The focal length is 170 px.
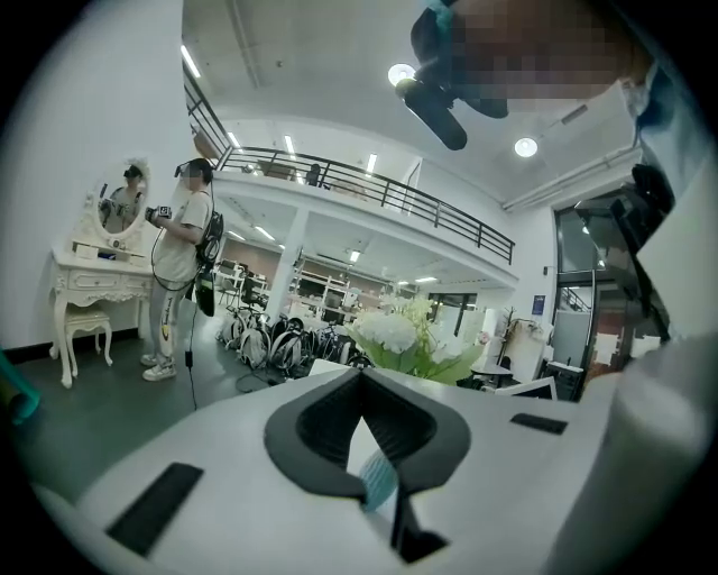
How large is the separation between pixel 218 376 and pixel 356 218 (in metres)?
2.931

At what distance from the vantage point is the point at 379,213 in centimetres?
285.6

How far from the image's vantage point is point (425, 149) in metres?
3.168

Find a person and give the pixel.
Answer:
(181, 259)

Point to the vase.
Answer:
(379,480)

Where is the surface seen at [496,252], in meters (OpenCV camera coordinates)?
(3.397, -0.834, 3.435)

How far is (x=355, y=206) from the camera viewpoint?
281.2 centimetres

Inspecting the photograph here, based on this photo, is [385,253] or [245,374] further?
[385,253]

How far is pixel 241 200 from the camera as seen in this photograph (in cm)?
307.6

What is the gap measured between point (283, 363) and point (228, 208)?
4548 mm

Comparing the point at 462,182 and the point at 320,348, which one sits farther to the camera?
the point at 462,182

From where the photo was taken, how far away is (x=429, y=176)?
3427 mm

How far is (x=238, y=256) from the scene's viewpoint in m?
6.631

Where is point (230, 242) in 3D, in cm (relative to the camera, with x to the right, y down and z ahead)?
(-584.4, -203.2, 660.6)

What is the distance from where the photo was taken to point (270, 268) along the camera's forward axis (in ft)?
22.511

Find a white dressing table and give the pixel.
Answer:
(97, 281)

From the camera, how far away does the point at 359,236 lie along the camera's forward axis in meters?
3.606

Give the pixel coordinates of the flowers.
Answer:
[398, 334]

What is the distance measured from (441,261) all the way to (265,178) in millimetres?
3979

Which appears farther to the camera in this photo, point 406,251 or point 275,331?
point 406,251

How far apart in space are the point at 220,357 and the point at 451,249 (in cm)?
399.6
